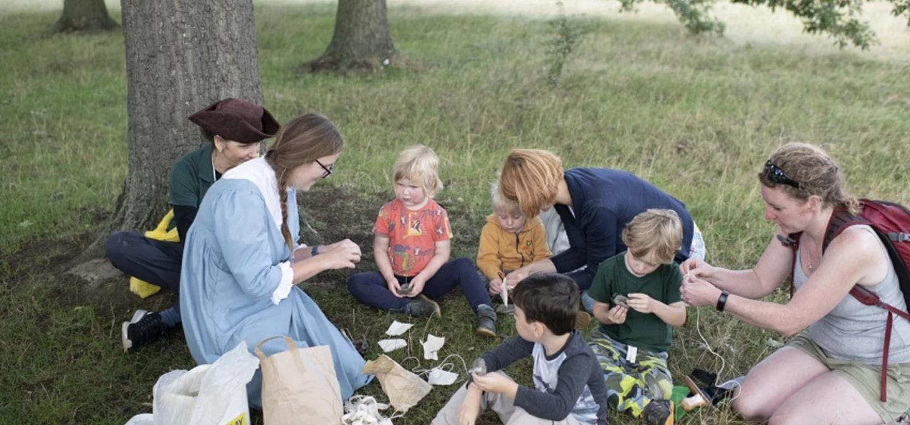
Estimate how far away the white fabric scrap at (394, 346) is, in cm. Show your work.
Edge pixels: (379, 347), (406, 342)
Real span ≈ 14.8 cm
Apparent span = √((406 - 379)² + (347 - 342)²) = 27 px
Focal length ≈ 790 px
Depth = focal length · real span / apparent span = 790 · 14.8 / 27 = 433.0 cm
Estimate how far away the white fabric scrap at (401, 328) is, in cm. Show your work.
Edge pixels: (385, 333), (413, 324)
Real span ≈ 16.6 cm
Apparent span = √((413 - 385)² + (333 - 324)²) = 29 px
Depth = focal length · real span / apparent span = 790 · 16.6 / 29 = 452.2 cm
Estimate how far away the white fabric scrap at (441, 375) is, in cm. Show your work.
Edge pixels: (427, 375), (457, 377)
Real span ≈ 15.0 cm
Apparent span = √((457 - 427)² + (377 - 375)²) = 30 px
Depth = focal length · real span / apparent span = 790 · 15.0 / 30 = 395.0 cm
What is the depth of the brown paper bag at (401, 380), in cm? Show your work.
Edge pixels: (369, 360), (413, 406)
Real span ≈ 29.5 cm
Apparent span = √((413 - 369)² + (406 - 360)²) = 64 px
Depth = focal length · real span / apparent span = 790 · 29.5 / 64 = 364.1 cm
